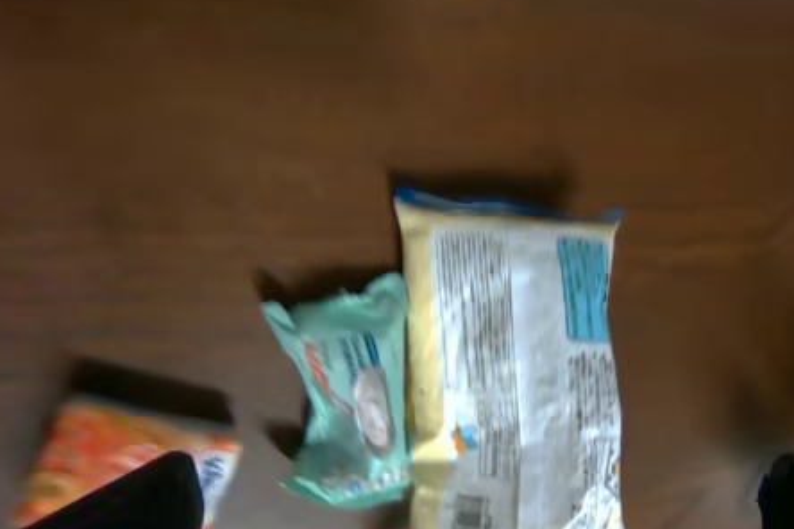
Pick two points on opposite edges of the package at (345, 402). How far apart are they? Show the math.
True span: about 10.4 cm
Edges: (334, 298), (357, 506)
Apparent span = sqrt((357 - 334)^2 + (506 - 298)^2) = 209 px
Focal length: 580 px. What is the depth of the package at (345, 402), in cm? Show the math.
Distance = focal length * true span / apparent span = 580 * 10.4 / 209 = 28.9 cm
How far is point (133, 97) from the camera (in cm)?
26.2
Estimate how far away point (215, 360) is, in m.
0.283
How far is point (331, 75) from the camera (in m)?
0.306
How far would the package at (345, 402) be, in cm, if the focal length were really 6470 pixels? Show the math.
Distance = focal length * true span / apparent span = 6470 * 10.4 / 209 = 322.0 cm
